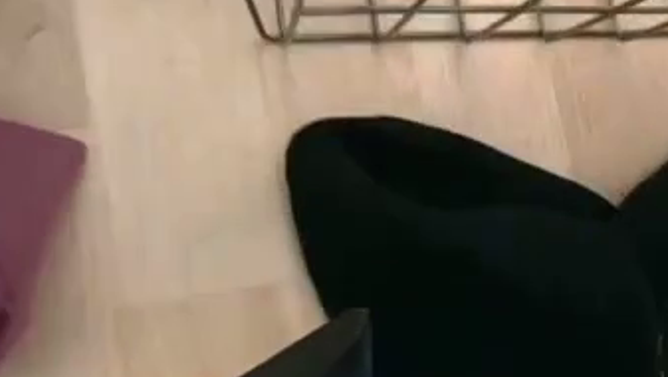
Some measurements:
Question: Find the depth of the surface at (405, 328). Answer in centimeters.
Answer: Around 17.9 centimeters

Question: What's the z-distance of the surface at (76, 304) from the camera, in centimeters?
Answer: Around 18.1 centimeters

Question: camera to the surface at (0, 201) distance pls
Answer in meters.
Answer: Around 0.175 meters

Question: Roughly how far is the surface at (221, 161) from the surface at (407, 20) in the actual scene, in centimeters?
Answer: Around 6.9 centimeters

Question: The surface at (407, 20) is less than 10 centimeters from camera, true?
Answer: No

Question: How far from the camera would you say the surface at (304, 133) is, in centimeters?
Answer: Around 19.3 centimeters

